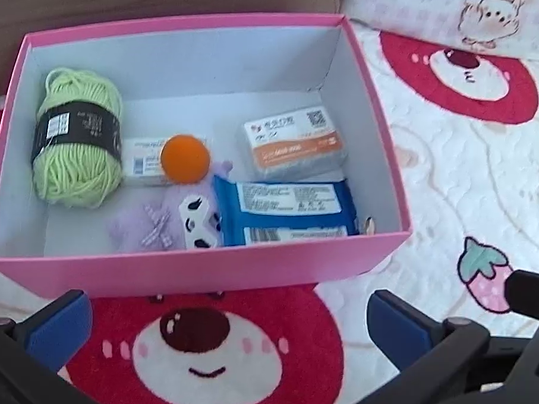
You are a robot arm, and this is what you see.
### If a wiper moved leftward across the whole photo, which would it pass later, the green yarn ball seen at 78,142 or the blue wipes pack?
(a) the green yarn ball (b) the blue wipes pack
a

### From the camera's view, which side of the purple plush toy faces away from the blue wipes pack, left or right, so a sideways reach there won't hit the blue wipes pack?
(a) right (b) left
b

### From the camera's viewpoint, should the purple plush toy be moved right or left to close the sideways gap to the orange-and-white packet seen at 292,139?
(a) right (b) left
a

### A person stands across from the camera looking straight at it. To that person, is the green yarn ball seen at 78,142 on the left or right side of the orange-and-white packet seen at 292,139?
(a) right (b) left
a

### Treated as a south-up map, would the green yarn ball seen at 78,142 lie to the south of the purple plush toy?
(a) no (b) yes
b

